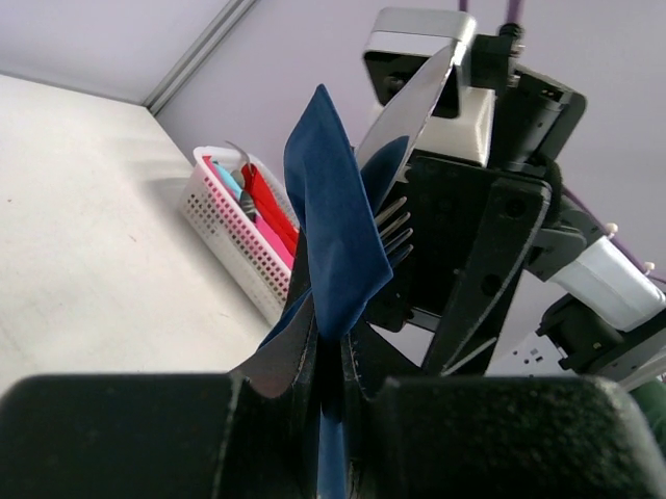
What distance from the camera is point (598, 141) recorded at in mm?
712

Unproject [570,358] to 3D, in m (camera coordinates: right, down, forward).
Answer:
(0.273, 0.118, 0.469)

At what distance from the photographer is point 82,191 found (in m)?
0.539

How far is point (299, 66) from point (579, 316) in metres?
0.676

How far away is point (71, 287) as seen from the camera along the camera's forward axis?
42.9cm

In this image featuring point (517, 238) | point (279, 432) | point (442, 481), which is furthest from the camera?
point (517, 238)

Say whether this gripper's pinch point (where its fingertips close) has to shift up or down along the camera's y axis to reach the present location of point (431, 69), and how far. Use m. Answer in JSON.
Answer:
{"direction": "up", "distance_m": 0.091}

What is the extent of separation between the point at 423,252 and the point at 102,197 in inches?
20.38

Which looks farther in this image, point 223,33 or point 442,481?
point 223,33

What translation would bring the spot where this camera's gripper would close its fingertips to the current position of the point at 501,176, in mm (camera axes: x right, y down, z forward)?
(75, -52, 30)

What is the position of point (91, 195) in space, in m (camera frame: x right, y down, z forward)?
(-0.330, -0.081, 0.547)

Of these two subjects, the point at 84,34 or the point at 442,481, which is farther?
the point at 84,34

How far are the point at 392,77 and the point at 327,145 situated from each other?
0.083 meters

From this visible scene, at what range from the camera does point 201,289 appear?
60.7 cm

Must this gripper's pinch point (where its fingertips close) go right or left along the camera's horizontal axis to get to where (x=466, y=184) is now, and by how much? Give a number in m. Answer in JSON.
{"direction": "right", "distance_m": 0.063}

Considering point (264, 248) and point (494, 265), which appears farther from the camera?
point (264, 248)

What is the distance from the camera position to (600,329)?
17.86 inches

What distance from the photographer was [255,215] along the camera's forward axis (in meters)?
0.693

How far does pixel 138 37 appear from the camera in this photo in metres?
0.719

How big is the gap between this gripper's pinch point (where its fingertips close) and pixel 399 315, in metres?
0.091

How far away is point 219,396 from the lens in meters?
0.033

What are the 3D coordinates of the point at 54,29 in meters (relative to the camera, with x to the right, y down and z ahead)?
(-0.412, -0.332, 0.593)

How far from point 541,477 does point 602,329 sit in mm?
515

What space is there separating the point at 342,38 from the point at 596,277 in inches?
25.82

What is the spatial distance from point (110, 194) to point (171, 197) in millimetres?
128

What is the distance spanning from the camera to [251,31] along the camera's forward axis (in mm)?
831

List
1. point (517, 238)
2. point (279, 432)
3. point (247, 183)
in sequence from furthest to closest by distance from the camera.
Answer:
point (247, 183) → point (517, 238) → point (279, 432)
